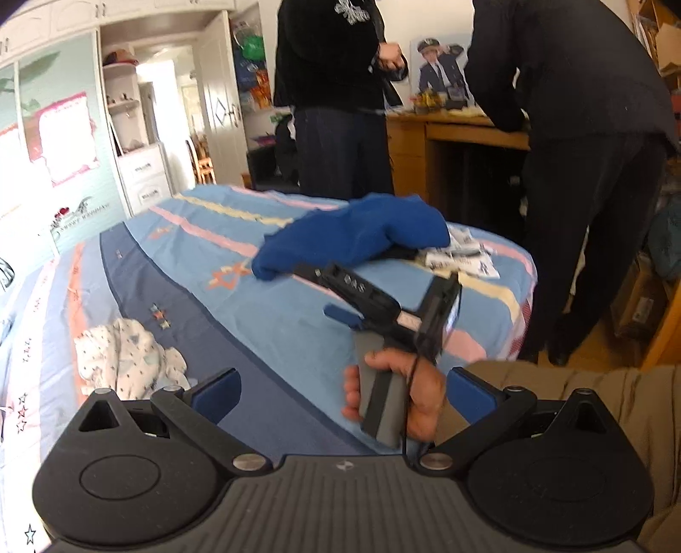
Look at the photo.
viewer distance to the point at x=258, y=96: 2412 mm.
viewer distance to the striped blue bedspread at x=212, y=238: 895 mm.
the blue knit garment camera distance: 666 mm.
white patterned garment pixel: x=127, y=357
